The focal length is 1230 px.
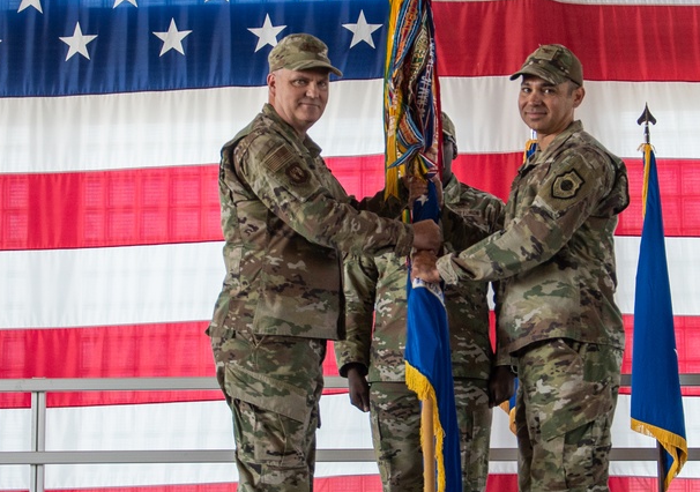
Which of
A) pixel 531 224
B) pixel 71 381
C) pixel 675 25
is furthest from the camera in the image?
pixel 675 25

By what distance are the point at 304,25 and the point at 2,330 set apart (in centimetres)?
215

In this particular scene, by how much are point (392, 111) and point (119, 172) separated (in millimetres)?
3260

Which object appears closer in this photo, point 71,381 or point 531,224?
point 531,224

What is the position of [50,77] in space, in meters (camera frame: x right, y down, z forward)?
(-1.54, -0.86, 6.45)

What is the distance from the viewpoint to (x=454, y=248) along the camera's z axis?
343cm

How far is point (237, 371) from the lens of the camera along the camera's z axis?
9.41 ft

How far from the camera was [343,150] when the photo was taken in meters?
6.10

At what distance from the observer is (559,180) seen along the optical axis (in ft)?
9.46

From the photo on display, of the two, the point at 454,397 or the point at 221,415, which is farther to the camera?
the point at 221,415

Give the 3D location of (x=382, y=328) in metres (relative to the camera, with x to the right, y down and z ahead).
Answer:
(0.09, 0.23, 3.37)

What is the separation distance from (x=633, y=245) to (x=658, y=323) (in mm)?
1236

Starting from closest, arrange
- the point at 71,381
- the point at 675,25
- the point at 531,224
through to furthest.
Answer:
the point at 531,224, the point at 71,381, the point at 675,25

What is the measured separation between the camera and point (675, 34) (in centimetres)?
613

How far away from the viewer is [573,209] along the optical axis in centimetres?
286

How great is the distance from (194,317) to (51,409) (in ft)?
2.76

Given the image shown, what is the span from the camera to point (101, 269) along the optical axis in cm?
623

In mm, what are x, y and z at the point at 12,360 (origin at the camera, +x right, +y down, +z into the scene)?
(-1671, 571, 6178)

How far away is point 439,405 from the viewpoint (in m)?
3.03

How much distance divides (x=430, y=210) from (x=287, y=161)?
0.52m

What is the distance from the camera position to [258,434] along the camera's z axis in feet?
9.27

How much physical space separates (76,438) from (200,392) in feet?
2.14

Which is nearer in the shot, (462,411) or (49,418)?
(462,411)
